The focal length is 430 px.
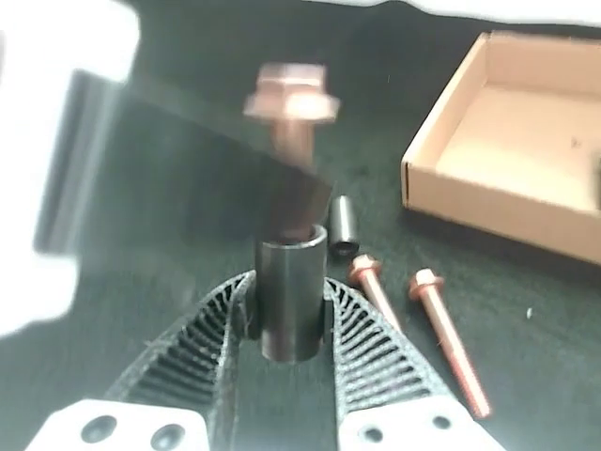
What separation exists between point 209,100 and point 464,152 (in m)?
0.24

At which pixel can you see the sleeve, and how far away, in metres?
(292, 298), 0.117 metres

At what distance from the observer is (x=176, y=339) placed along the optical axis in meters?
0.10

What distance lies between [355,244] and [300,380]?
8.4cm

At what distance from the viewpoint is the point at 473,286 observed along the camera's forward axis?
9.59 inches

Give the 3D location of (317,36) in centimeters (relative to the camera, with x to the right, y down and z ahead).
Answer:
(2.3, -19.1, 44.6)

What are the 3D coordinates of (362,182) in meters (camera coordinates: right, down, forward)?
(0.047, -0.026, 0.302)

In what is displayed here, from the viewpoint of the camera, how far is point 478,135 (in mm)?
301

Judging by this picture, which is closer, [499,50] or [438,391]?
[438,391]

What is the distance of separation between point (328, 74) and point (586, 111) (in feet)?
0.68

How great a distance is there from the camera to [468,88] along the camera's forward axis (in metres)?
0.30

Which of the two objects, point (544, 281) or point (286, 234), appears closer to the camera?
point (286, 234)

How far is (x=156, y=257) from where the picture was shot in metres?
0.30

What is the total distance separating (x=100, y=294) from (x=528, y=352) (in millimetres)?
259

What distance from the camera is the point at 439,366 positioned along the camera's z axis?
0.708 feet

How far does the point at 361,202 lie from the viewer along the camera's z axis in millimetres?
291

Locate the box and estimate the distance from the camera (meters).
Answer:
[498,168], 0.278 meters

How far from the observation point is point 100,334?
0.872 feet

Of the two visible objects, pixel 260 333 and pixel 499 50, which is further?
pixel 499 50

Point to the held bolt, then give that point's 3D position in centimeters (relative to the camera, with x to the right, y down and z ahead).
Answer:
(286, 104), at (-0.2, -2.7, 10.2)
